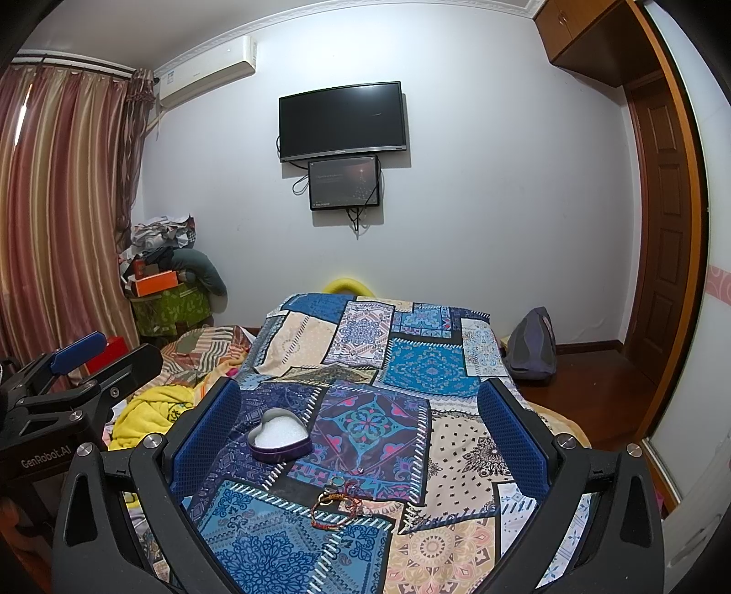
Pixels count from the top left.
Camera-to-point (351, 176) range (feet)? 4.7ft
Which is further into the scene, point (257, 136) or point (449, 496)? Point (257, 136)
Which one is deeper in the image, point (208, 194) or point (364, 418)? Point (208, 194)
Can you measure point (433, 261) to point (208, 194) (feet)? 5.1ft
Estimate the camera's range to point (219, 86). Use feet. 4.7ft
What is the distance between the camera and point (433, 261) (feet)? 5.2ft
